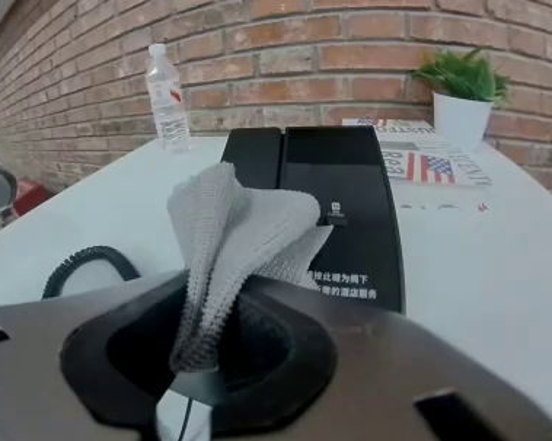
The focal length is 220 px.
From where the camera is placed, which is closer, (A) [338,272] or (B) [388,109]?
(A) [338,272]

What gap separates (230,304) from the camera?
8.5 centimetres

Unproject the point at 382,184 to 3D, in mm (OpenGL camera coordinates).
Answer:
(70, 21, -145)

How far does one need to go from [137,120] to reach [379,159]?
62.9 cm

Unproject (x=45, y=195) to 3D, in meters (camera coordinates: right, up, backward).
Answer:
(-1.204, 0.053, -0.767)

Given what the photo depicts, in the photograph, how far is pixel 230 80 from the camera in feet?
1.344

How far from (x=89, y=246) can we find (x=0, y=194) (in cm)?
13.5

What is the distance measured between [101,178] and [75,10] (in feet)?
2.015

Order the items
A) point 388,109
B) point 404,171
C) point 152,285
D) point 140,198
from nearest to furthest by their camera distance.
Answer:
1. point 152,285
2. point 404,171
3. point 140,198
4. point 388,109

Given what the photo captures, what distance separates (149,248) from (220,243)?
0.484 feet

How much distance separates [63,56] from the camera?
14.69 inches

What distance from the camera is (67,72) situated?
0.413 meters

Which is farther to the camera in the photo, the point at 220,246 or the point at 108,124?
the point at 108,124

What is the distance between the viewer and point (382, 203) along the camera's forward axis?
139 mm

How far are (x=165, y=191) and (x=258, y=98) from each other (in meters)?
0.292

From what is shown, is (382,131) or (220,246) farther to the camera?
(382,131)

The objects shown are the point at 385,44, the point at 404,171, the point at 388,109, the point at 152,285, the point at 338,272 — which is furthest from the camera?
the point at 388,109

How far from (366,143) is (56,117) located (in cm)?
109.1

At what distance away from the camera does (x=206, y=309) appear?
8.4 cm

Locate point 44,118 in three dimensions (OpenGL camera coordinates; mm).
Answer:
(-1026, 410, -556)

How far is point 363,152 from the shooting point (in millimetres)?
158

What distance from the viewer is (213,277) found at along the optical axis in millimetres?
91

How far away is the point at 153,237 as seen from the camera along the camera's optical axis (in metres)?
0.217
